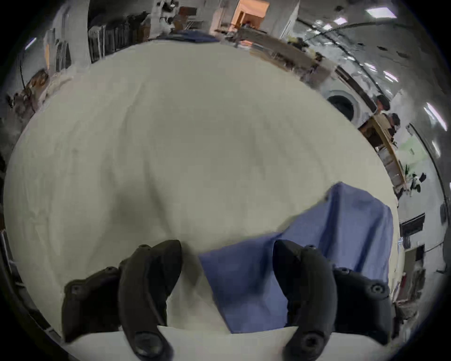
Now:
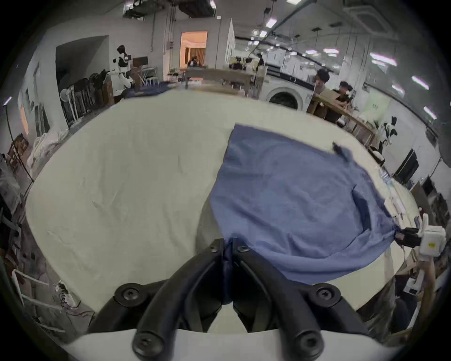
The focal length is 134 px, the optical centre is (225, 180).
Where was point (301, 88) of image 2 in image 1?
[363, 103]
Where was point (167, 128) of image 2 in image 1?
[206, 102]
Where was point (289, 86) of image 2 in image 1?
[353, 95]
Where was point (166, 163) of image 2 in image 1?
[192, 234]
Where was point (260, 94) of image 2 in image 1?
[320, 86]
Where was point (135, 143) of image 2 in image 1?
[127, 126]
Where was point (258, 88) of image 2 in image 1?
[316, 78]
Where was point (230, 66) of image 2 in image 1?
[288, 43]
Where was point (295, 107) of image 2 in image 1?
[349, 117]
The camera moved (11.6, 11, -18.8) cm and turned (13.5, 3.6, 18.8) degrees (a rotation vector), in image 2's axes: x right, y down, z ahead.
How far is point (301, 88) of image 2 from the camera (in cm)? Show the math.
Same point in image 1: (363, 103)
Lens distortion: too large to triangulate
Depth: about 104.8 cm
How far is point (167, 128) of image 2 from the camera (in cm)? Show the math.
Same point in image 1: (206, 102)
Lens distortion: too large to triangulate
Depth: about 37.7 cm
